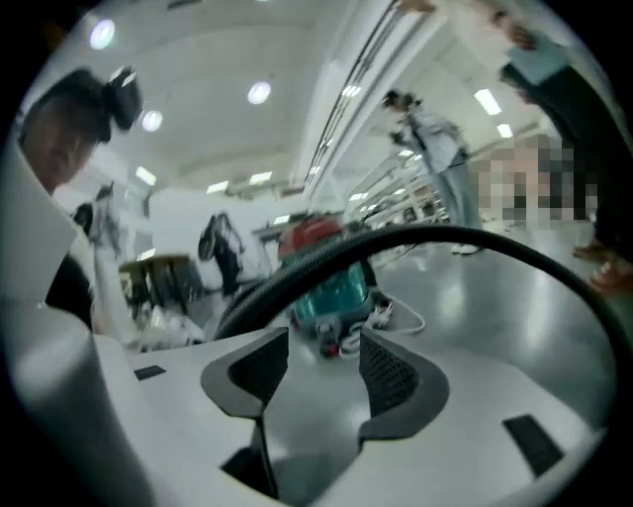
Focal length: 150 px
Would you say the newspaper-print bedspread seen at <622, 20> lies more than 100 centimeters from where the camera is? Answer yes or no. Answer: I don't see any newspaper-print bedspread in this image.
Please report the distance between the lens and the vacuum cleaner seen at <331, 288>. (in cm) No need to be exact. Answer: 47 centimeters
